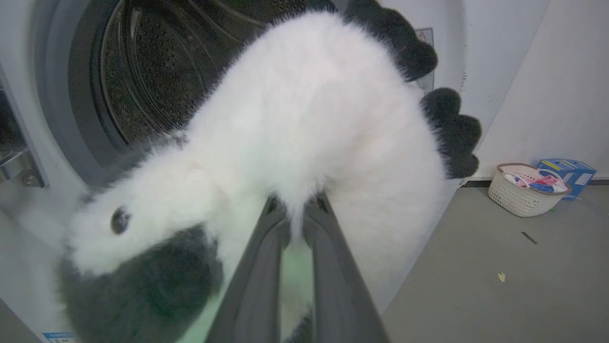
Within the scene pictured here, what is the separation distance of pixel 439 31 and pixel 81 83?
1.150ft

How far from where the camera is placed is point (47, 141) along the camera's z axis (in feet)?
0.699

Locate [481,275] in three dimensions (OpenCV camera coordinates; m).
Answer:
(0.573, 0.345, 0.691)

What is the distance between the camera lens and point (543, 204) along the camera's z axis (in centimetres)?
91.0

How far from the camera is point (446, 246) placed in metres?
0.784

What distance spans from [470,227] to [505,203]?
0.300 meters

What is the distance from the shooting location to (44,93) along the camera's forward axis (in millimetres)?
192

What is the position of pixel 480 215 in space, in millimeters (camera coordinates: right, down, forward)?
(774, 215, 948)

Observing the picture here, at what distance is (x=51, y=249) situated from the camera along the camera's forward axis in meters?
0.252

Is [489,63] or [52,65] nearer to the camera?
[52,65]

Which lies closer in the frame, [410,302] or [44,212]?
[44,212]

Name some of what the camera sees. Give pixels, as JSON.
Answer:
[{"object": "blue box", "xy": [568, 174]}]

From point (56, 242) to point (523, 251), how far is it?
1.247 metres

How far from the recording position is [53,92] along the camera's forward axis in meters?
0.192

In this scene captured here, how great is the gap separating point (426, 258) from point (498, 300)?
0.213 metres

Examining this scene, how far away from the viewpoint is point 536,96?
924mm

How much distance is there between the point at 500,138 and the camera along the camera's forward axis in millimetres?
1015

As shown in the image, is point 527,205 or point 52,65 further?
point 527,205
